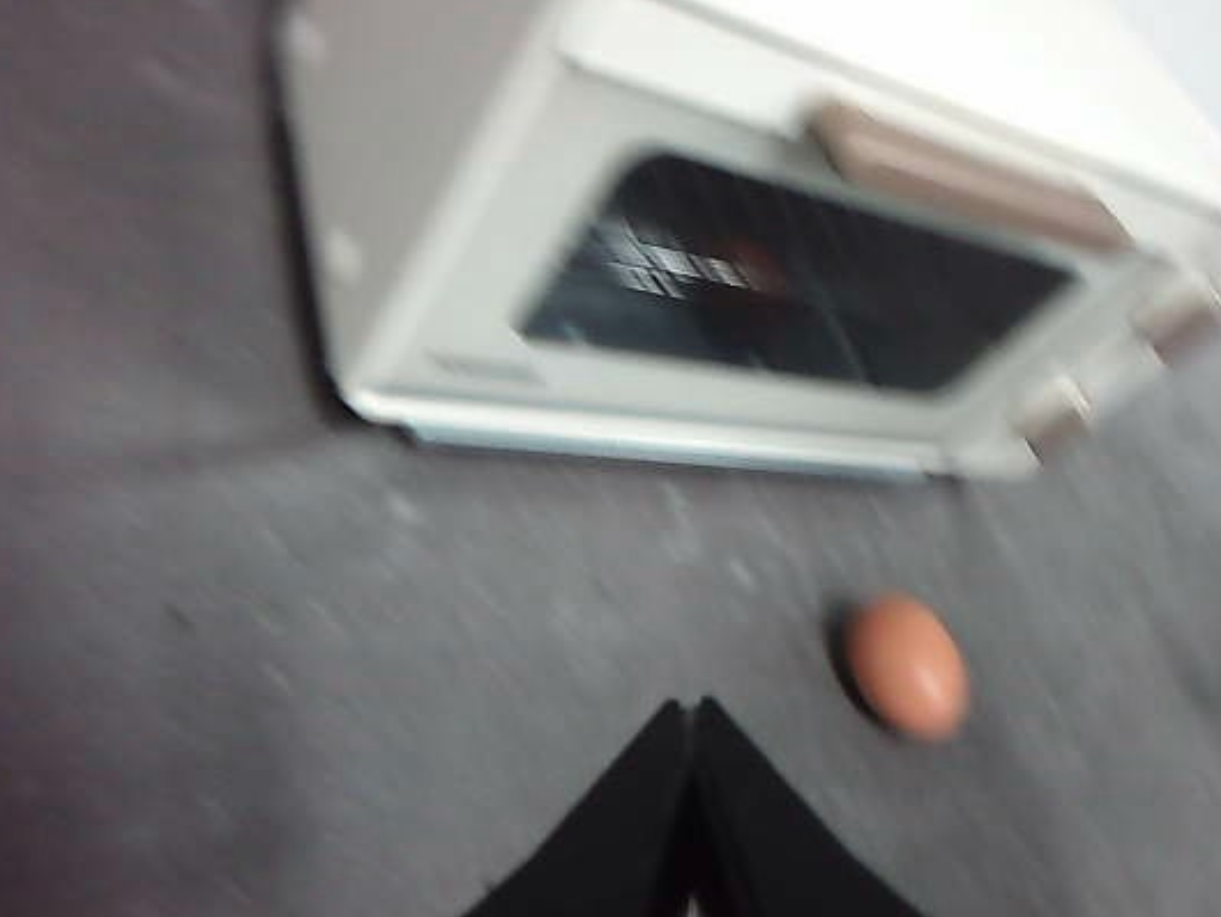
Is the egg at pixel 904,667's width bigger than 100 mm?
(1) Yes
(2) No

2

